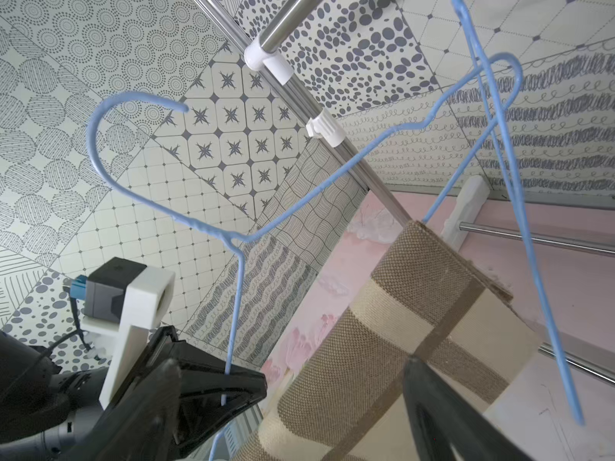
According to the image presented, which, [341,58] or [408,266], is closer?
[408,266]

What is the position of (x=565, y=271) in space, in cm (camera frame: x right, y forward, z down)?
(40.8, 44.4, 6.0)

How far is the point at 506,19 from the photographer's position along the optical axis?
1.110 ft

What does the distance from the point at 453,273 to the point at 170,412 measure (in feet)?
0.642

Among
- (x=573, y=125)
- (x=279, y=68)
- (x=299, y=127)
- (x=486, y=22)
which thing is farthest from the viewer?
(x=299, y=127)

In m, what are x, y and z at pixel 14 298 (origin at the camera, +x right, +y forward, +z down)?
(-0.636, 0.515, 0.138)

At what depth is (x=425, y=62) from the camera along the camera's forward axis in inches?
17.53

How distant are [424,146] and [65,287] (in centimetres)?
88.6

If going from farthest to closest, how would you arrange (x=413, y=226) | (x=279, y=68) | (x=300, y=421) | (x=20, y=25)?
(x=20, y=25) > (x=279, y=68) > (x=300, y=421) > (x=413, y=226)

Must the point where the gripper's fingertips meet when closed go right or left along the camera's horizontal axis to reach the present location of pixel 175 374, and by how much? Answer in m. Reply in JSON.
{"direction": "left", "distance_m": 0.041}

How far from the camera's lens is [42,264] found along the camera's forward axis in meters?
0.528

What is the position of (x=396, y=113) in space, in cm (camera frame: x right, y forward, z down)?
(19.4, 58.2, -24.2)

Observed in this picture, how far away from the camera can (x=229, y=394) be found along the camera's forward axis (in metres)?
0.200

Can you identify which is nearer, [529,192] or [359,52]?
[359,52]

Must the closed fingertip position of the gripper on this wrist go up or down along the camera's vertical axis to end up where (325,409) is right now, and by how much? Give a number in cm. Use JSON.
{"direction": "down", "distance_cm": 9.2}

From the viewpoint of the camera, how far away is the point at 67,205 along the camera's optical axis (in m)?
0.531

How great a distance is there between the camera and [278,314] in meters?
0.868

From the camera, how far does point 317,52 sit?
563 mm

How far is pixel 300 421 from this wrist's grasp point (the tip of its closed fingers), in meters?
0.163

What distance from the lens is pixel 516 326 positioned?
0.763 feet

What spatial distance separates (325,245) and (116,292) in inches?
30.78

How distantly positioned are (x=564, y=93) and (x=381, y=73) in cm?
27.4

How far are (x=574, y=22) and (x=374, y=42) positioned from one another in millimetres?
258

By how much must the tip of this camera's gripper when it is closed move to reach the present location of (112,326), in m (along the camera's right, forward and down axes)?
(-0.123, 0.068, 0.011)

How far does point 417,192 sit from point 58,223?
0.892 metres

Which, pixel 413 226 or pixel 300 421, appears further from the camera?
pixel 300 421

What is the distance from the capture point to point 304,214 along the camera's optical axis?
33.47 inches
